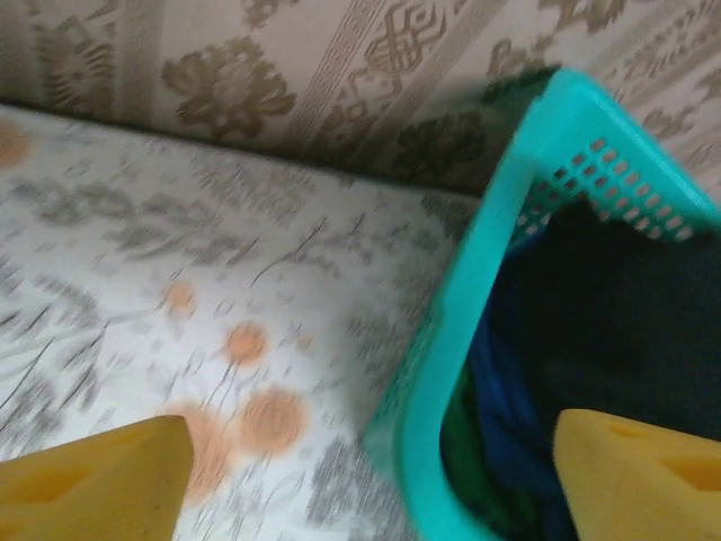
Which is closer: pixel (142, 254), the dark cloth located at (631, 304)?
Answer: dark cloth located at (631, 304)
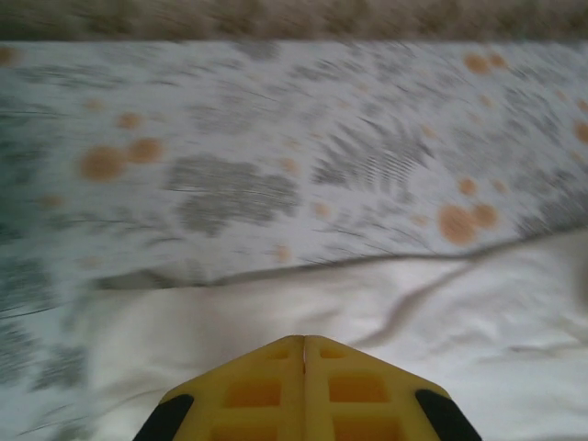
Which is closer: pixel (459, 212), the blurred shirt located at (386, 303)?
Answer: blurred shirt located at (386, 303)
